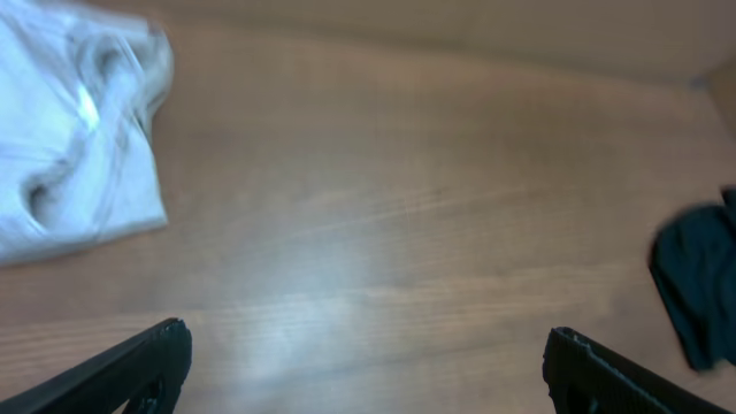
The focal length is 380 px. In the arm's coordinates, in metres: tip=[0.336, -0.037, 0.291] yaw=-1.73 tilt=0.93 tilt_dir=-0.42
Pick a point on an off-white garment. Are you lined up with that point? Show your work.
Off-white garment: pixel (85, 56)
Going straight down, the gripper lands at: (265, 365)
Offset right in the picture ~ -0.204 m
Offset up in the picture ~ 0.266 m
Picture right, in the arm's axes = (cos(yaw), sin(yaw)) = (cos(-1.73), sin(-1.73)) = (-0.159, -0.987)
Picture up, in the arm's axes = (-sin(yaw), cos(yaw)) = (0.987, -0.159)
Move = offset right * picture right + offset up * picture up = -0.204 * (-0.159, -0.987) + 0.266 * (0.987, -0.159) = (0.295, 0.159) m
Goal = tip + move = (0.336, -0.037) + (0.295, 0.159) = (0.631, 0.122) m
Length of the move = sqrt(0.295**2 + 0.159**2) = 0.335 m
Lined up (within 0.02 m)? 0.335 >= 0.02, so no
